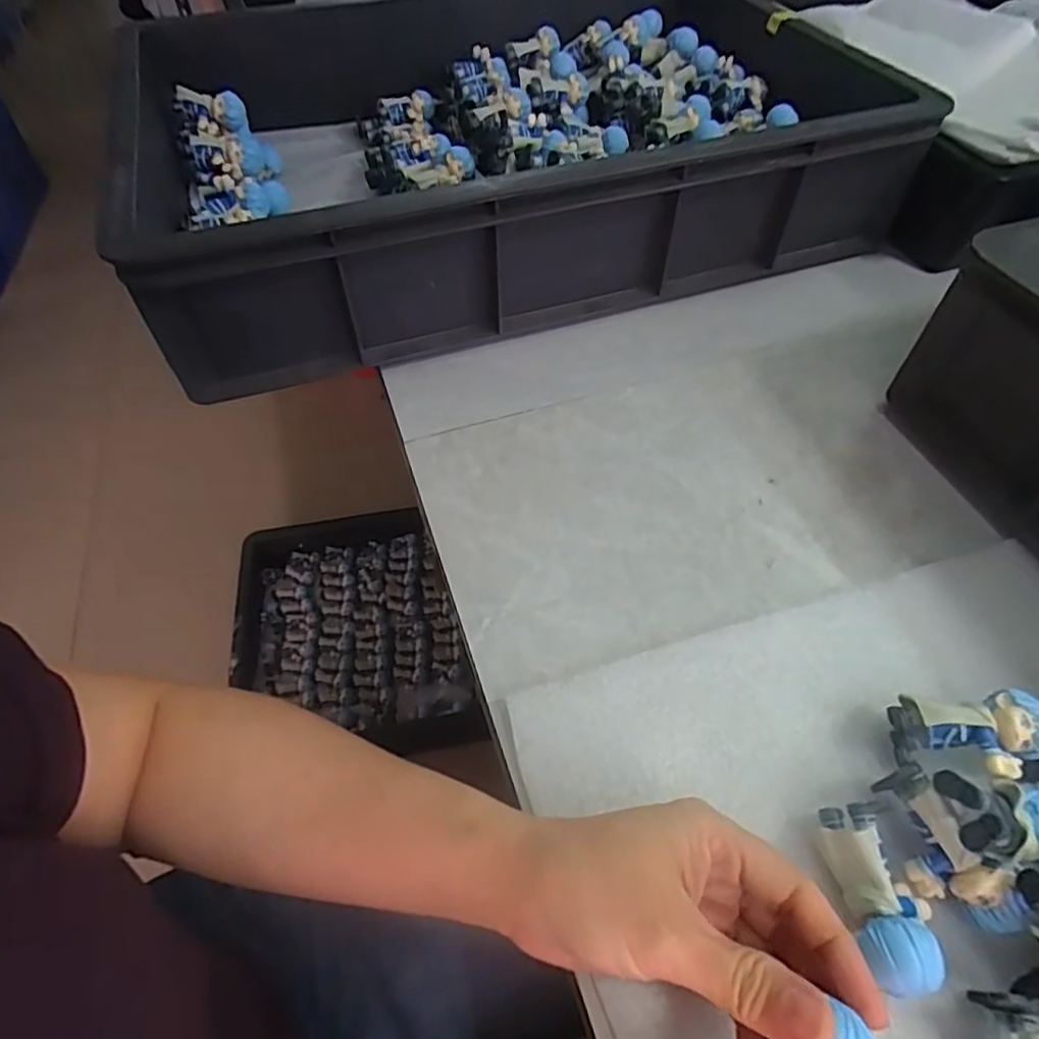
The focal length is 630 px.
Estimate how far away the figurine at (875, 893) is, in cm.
24.8
